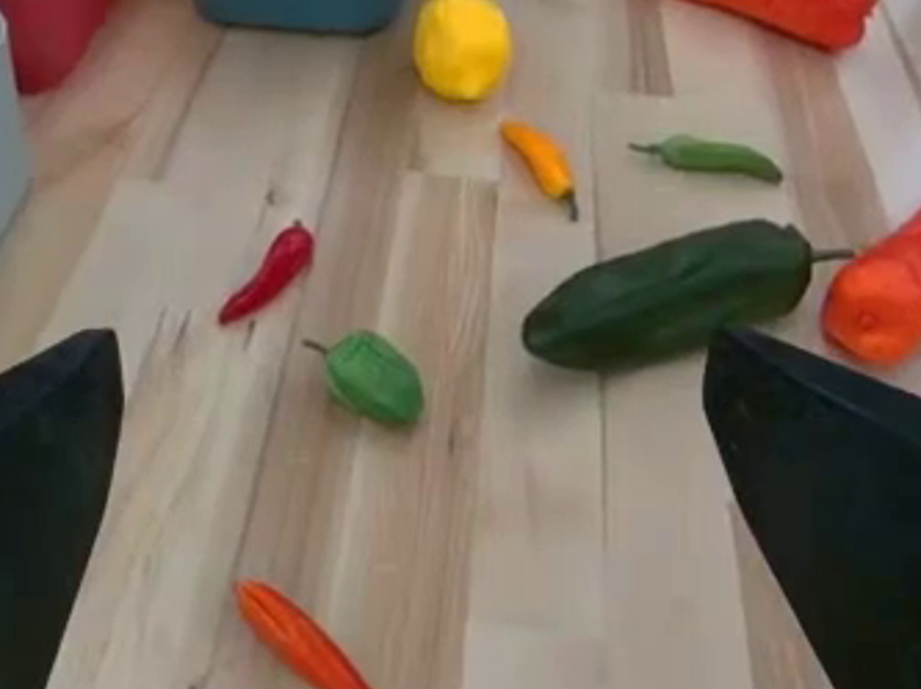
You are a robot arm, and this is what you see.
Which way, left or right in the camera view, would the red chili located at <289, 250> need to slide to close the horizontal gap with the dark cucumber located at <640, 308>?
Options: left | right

right

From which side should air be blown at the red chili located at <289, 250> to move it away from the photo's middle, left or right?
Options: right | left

right

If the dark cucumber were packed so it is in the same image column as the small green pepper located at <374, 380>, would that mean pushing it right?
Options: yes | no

no

